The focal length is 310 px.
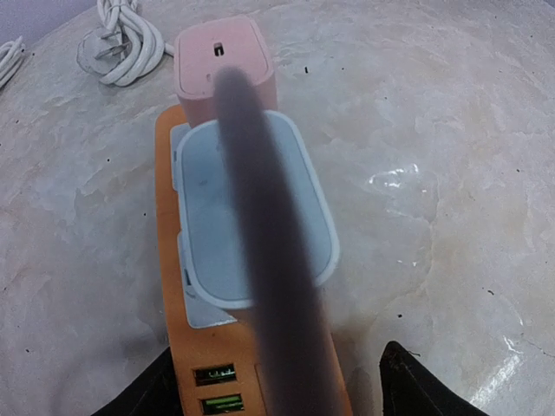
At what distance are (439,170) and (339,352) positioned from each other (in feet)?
0.33

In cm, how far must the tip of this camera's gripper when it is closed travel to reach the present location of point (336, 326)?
2.9

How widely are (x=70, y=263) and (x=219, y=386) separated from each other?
4.25 inches

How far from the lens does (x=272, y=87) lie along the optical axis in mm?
76

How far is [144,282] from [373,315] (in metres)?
0.10

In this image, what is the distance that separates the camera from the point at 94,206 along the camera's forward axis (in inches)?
5.75

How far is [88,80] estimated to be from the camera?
202 mm

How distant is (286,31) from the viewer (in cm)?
20.4

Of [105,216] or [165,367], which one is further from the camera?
[105,216]

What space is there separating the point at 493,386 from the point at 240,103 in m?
0.14

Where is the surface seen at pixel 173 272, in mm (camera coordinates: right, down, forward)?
(-34, 21, 94)

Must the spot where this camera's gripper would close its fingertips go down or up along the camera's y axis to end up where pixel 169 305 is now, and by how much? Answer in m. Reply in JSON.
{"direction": "up", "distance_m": 0.020}

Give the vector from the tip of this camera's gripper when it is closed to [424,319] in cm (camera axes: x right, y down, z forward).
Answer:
(5.9, -0.5, 1.6)

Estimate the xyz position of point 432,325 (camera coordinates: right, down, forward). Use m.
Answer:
(0.063, 0.048, 0.109)

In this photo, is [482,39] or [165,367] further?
[482,39]

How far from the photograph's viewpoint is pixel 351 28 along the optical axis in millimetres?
203

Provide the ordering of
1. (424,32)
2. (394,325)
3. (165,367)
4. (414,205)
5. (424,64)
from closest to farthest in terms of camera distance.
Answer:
(165,367) < (394,325) < (414,205) < (424,64) < (424,32)

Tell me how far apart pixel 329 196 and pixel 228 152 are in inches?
3.28

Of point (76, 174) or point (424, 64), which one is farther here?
point (424, 64)

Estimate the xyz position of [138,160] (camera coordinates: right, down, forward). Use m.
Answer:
(-0.078, -0.026, 0.157)

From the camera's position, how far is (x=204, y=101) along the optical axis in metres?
0.07

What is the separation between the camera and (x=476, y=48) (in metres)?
0.19

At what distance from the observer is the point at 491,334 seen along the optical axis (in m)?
0.10

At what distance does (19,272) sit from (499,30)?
43.1cm

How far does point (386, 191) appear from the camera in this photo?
0.14 meters

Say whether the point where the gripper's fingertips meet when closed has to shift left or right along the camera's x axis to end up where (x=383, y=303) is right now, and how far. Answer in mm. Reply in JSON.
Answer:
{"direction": "right", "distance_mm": 41}

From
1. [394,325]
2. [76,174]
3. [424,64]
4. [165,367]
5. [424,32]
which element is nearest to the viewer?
[165,367]
